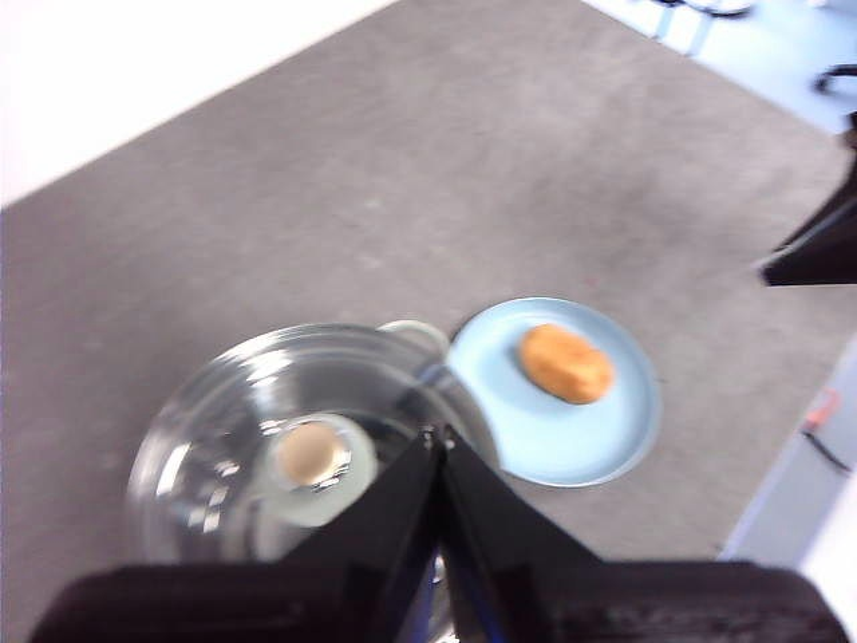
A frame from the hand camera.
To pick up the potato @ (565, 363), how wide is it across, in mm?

From the image, the width of the potato @ (565, 363) is estimated at 62 mm.

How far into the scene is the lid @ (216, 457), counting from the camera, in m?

From the lens, the lid @ (216, 457) is about 0.430 m away.

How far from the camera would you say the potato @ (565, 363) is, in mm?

From where the picture was taken, the potato @ (565, 363) is about 567 mm away.

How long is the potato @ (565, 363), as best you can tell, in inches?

The maximum extent of the potato @ (565, 363) is roughly 3.8 in.

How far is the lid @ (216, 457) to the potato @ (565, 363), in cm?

A straight line from the lid @ (216, 457) to the potato @ (565, 363) would be 31.3 cm long.

